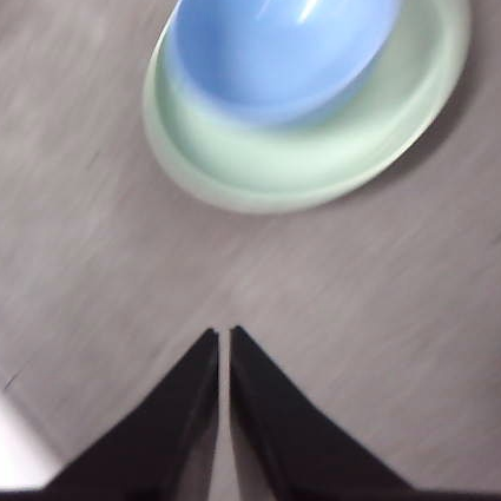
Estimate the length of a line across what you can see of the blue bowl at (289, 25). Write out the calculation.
True size ≈ 13.4 cm
Opposite edges: (169, 31), (390, 31)
Size in the image = 390 - 169 = 221 px
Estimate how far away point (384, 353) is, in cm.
28.7
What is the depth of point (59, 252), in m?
0.38
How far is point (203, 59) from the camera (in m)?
0.35
